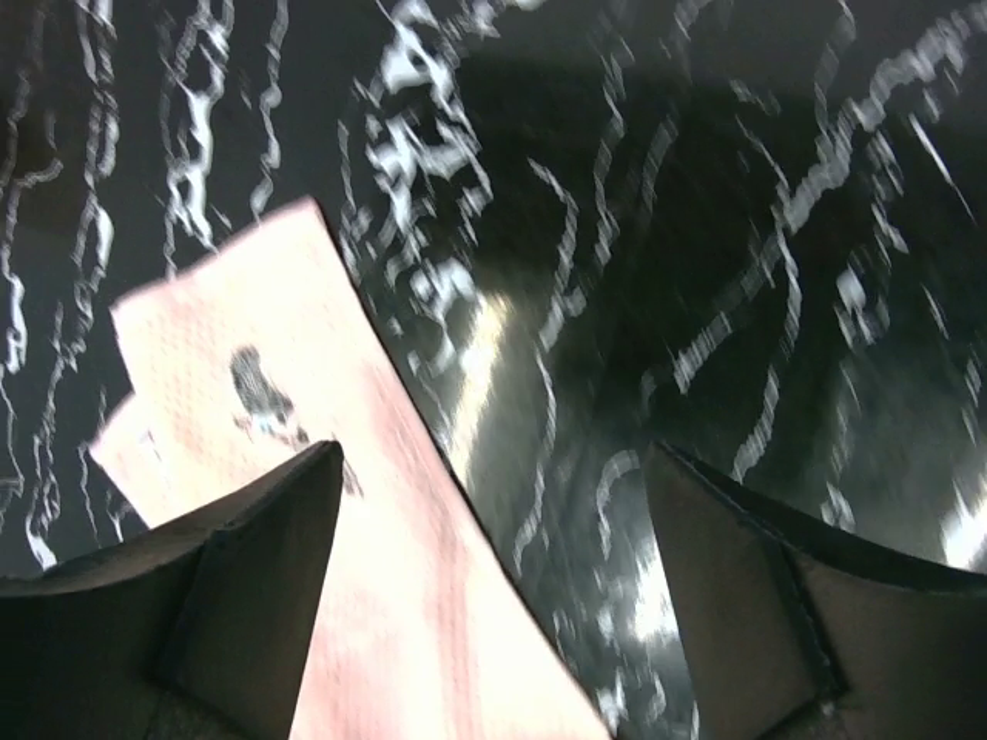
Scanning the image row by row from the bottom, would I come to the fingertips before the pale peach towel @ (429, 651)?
No.
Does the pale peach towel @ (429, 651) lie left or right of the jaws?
Left.
